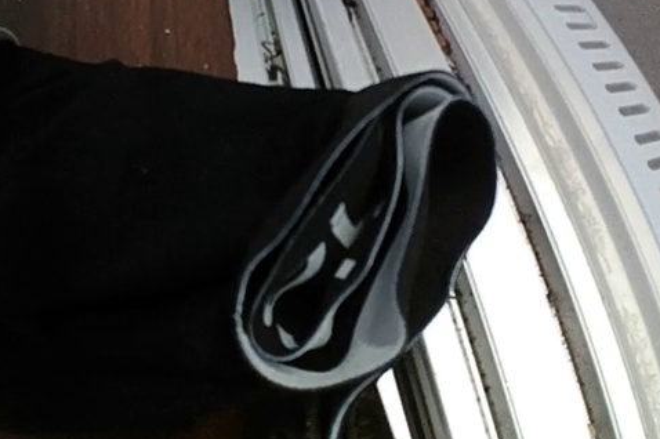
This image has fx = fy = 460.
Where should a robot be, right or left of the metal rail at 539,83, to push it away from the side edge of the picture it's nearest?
right

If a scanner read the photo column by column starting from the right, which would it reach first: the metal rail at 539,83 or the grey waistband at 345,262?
the metal rail

